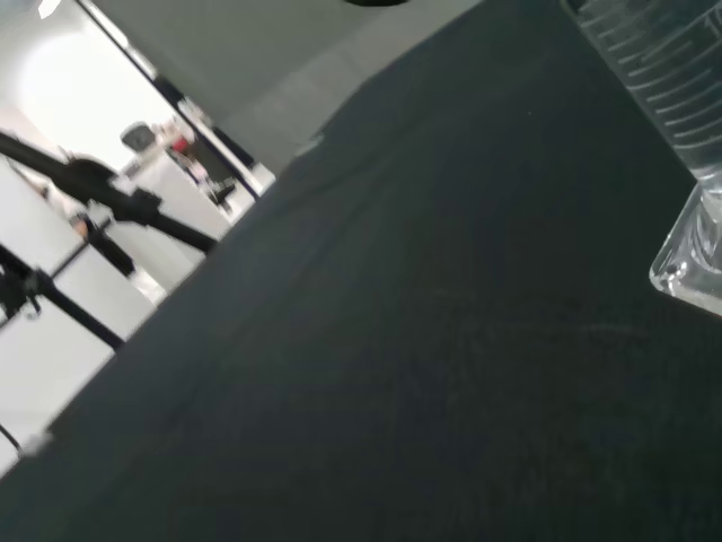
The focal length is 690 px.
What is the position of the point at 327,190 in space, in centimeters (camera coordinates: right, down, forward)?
(-2.8, -6.4, 53.7)

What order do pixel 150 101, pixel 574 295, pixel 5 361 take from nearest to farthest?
1. pixel 574 295
2. pixel 5 361
3. pixel 150 101

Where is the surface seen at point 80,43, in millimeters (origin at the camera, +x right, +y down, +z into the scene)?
(-1976, -1599, 4857)

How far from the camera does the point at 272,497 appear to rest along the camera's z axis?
239mm

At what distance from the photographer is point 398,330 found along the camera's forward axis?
0.274m

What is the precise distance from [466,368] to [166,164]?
2.177m

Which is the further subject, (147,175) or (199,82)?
(147,175)

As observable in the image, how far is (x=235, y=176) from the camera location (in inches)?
148.73

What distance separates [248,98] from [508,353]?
6.131 ft

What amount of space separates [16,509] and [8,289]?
36.4cm

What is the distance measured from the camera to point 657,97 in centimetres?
13.3

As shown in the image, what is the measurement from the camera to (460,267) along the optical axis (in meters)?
0.282

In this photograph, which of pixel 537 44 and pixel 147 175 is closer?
pixel 537 44

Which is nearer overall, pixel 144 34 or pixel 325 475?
pixel 325 475

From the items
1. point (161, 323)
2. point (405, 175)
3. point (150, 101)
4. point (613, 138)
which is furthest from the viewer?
point (150, 101)

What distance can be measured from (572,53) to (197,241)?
1.522 ft

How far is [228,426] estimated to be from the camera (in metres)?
0.310

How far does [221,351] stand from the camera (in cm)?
39.7

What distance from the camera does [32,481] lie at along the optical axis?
43.4cm

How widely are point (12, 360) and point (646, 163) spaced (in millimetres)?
1905

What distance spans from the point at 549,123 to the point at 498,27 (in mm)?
278

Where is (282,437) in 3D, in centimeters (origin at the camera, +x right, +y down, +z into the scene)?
(-3.2, 6.4, 26.8)

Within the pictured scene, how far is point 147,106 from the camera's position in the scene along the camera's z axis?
504.0 cm
